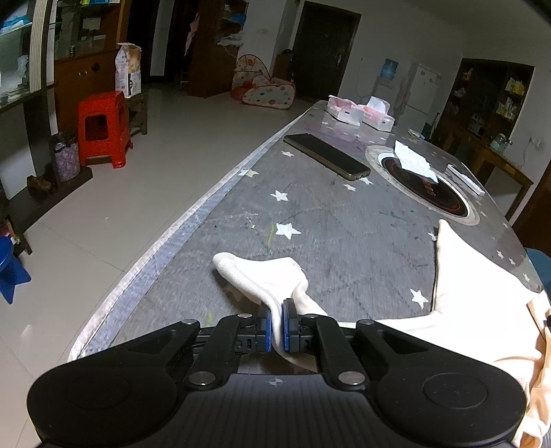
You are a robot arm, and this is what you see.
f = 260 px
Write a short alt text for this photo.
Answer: A black gripper works at a grey star-patterned table in a tiled room.
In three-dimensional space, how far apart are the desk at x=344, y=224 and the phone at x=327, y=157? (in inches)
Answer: 7.0 inches
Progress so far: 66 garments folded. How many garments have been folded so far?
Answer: So far, 66 garments have been folded.
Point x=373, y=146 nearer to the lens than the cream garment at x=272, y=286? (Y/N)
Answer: N
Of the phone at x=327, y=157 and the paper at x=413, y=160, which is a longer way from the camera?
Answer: the paper
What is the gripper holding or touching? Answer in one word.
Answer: Cloth
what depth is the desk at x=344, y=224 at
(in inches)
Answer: 11.7 inches
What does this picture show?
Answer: It shows a long table with a star-print cover, white fabric spread across it, and a black gripper in the foreground, with wooden furniture and a red stool further back.
